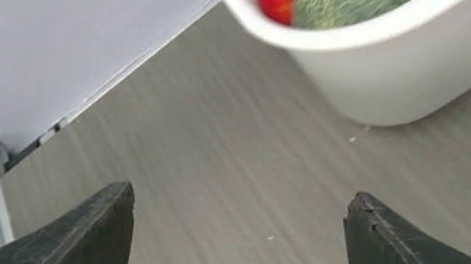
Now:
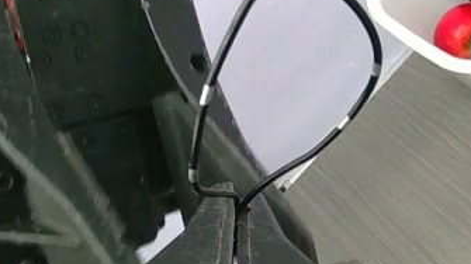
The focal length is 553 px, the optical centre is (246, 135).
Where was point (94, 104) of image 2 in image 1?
out of view
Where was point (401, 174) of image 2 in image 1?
[190, 141]
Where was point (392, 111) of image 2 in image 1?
[198, 58]
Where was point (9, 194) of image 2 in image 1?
out of view
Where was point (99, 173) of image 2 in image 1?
out of view
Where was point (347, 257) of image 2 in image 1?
hidden
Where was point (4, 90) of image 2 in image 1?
out of view
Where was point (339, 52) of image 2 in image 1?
out of view
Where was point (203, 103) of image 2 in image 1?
moved
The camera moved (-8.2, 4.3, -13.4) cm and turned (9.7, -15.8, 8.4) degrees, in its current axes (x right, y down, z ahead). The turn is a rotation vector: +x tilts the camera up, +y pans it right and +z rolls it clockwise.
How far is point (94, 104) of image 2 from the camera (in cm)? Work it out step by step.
Match in image 1: out of view, so can't triangulate
Estimated depth ≈ 19.3 cm
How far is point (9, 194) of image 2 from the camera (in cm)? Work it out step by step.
Match in image 1: out of view, so can't triangulate
Estimated depth ≈ 17.3 cm
